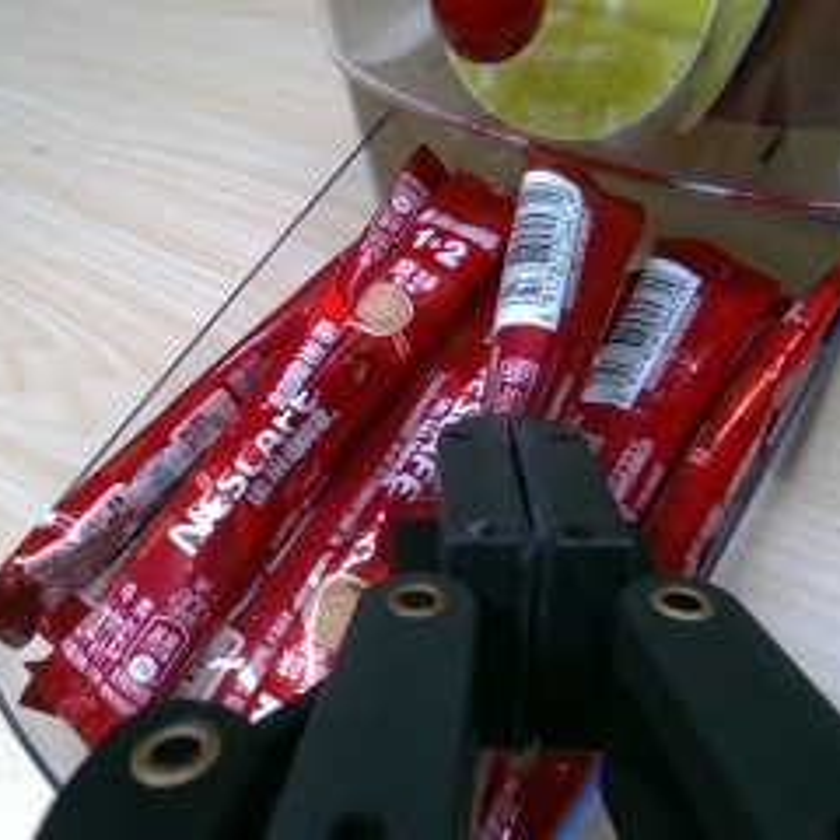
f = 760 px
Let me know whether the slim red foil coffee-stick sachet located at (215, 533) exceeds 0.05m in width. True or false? False
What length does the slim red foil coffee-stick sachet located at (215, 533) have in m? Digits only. 0.147
